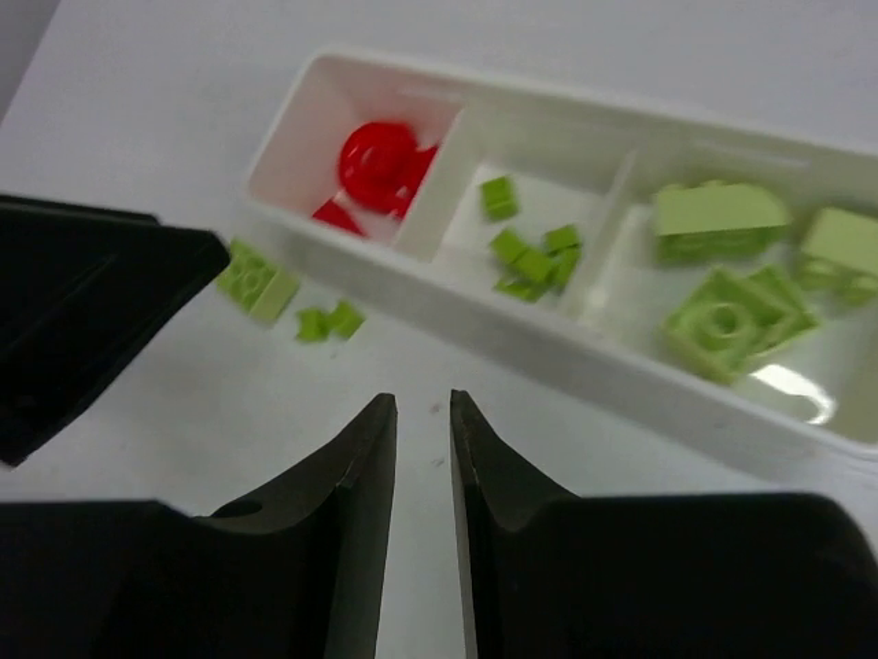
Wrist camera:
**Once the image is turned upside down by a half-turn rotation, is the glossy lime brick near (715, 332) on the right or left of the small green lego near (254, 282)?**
Left

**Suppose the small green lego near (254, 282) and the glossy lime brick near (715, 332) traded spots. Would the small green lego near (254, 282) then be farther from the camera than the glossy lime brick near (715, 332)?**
No

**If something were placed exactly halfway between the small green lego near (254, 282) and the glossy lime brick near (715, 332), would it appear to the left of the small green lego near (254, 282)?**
No

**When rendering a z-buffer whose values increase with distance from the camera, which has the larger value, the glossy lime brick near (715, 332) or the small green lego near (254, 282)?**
The small green lego

